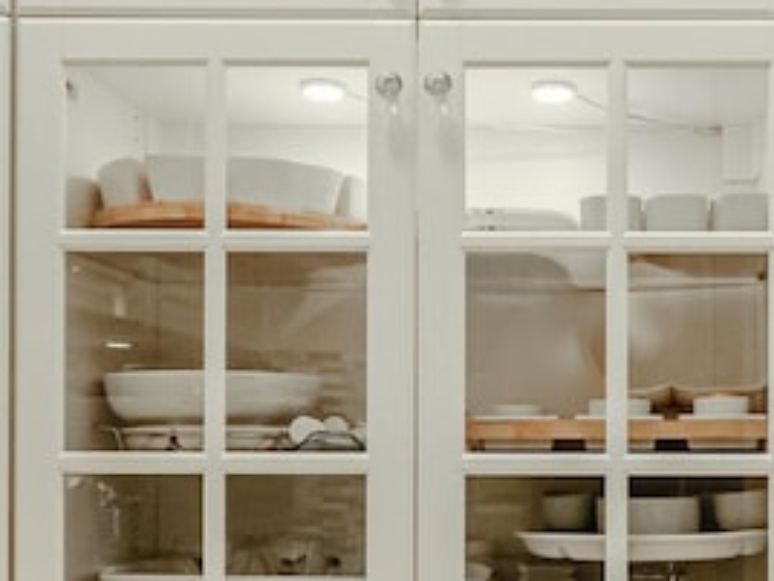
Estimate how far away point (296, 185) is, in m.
1.804
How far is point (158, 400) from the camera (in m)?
1.813
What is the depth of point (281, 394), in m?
1.809
